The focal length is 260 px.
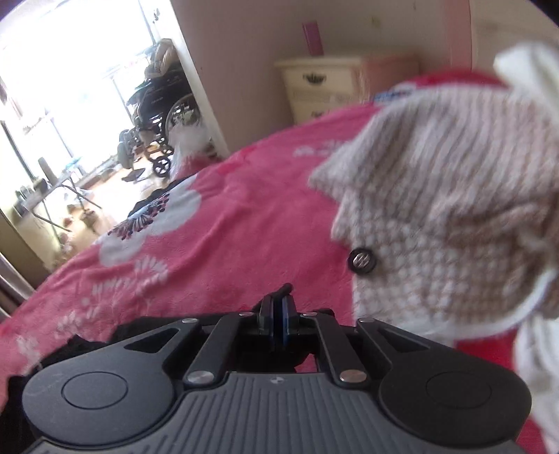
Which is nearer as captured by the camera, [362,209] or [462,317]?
[462,317]

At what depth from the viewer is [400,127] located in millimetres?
215

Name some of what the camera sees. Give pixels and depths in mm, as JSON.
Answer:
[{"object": "beige-and-white knitted garment", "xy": [437, 210], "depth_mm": 185}, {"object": "T-shirt", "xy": [84, 346], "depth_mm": 199}, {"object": "wheelchair", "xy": [157, 115], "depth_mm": 1405}]

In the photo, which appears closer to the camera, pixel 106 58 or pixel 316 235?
pixel 316 235

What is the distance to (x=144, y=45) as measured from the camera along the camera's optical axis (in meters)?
1.737

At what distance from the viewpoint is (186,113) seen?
1377mm

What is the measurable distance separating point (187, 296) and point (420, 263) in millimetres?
213

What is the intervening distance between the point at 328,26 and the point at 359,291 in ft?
4.475

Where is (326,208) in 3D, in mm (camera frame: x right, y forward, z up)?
(49, 285, 35)

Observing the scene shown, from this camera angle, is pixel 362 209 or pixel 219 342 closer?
pixel 219 342

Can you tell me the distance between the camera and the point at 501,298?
14.2 centimetres

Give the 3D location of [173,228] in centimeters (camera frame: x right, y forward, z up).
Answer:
(-15.0, 33.8, 1.6)

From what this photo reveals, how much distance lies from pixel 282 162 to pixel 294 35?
1117 mm

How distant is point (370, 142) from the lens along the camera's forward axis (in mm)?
230

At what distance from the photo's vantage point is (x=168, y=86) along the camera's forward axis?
1.301m

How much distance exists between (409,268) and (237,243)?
17.6cm

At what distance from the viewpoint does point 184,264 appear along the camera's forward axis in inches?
10.78

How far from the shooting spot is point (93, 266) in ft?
1.064
